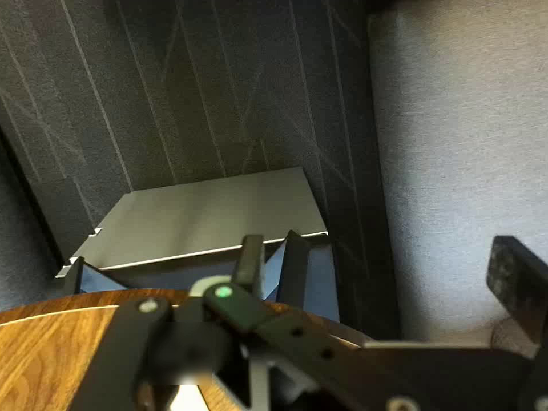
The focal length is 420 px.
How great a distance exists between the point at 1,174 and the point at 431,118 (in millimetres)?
1170

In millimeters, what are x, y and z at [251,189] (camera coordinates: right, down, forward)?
(-64, -46, 1203)

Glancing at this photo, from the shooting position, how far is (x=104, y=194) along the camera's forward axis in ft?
4.576

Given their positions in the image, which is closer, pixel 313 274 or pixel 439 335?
pixel 313 274

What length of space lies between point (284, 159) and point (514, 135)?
670 millimetres

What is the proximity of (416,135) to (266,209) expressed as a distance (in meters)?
0.411

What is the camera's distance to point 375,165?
1.397 meters

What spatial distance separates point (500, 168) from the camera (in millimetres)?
1010

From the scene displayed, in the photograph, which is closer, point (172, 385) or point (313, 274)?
point (172, 385)

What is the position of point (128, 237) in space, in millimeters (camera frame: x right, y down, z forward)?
(-340, 74, 1000)

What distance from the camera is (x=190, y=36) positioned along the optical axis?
1228 mm

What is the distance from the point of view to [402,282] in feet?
4.176

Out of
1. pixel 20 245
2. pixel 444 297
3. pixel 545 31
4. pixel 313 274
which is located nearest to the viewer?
pixel 313 274

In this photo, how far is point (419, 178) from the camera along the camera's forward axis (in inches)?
41.80

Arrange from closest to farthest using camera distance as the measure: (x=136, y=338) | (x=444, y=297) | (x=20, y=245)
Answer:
(x=136, y=338)
(x=444, y=297)
(x=20, y=245)

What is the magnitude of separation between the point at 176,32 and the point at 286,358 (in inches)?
50.69

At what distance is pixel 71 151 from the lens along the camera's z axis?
4.409ft

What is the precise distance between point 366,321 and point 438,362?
1618 mm

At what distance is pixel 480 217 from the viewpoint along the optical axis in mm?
1061

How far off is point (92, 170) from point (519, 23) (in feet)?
4.072

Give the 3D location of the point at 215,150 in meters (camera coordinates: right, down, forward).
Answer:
(-0.186, -0.176, 1.354)

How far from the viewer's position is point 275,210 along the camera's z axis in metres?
1.013

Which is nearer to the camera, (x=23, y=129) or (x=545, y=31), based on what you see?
(x=545, y=31)
